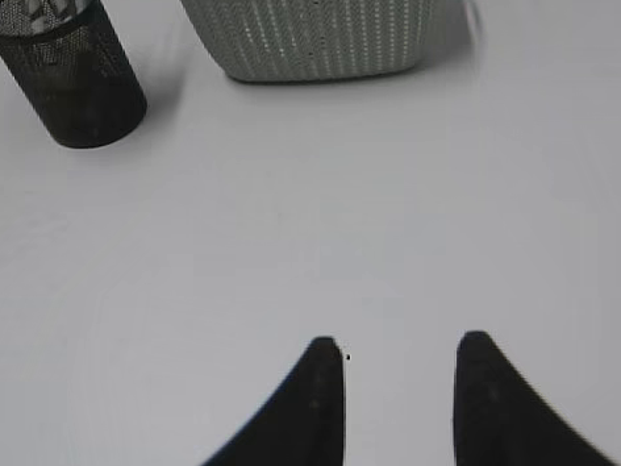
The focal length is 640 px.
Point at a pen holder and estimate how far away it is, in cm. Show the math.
Location: (71, 69)
Endpoints: (17, 81), (116, 38)
Apparent size = sqrt((116 - 17)^2 + (81 - 38)^2) = 108 px
Physical size ≈ 7.2 cm
Distance = focal length * physical size / apparent size = 640 * 7.2 / 108 = 42.7 cm
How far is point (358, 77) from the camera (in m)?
0.522
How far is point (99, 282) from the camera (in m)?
0.408
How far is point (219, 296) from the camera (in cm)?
39.8
